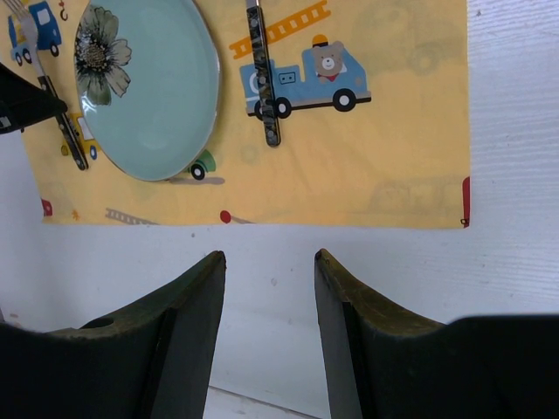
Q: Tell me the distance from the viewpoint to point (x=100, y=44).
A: Around 37 centimeters
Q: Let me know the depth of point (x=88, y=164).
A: Around 44 centimeters
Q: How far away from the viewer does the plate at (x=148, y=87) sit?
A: Around 36 centimeters
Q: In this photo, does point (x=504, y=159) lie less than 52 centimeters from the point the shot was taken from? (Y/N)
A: Y
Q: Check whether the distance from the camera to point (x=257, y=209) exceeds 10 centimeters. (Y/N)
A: Y
